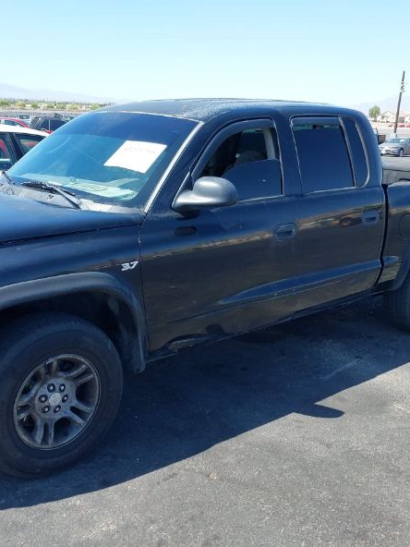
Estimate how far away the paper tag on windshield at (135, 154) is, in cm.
366.0
